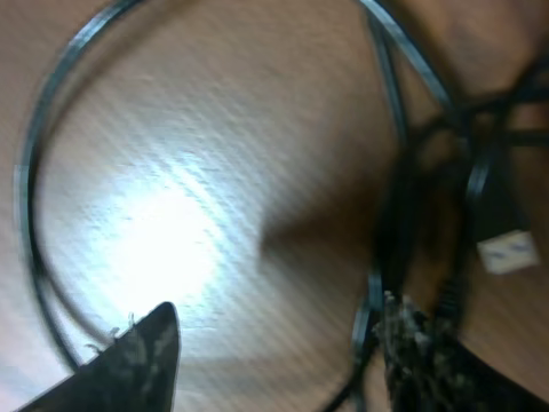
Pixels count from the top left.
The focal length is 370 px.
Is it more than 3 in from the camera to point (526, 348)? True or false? true
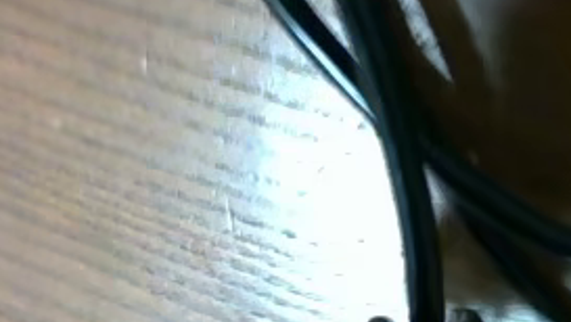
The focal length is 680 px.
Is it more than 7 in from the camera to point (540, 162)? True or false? false
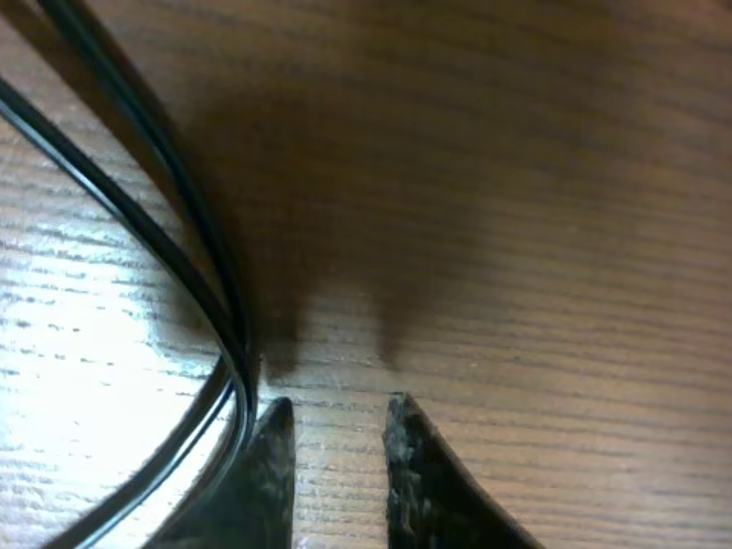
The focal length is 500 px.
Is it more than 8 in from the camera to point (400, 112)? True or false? false
